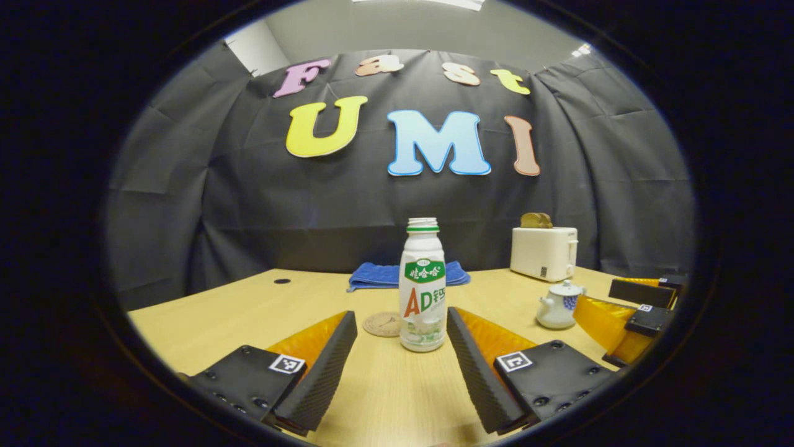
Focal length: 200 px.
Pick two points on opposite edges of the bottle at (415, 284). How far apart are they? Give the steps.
Physical size ≈ 6.1 cm
Edge pixels: (398, 285), (445, 284)
Size in pixels = √((445 − 398)² + (285 − 284)²) = 47 px
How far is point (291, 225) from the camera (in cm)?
68.8
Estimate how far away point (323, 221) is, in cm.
68.2
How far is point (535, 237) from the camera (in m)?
0.506
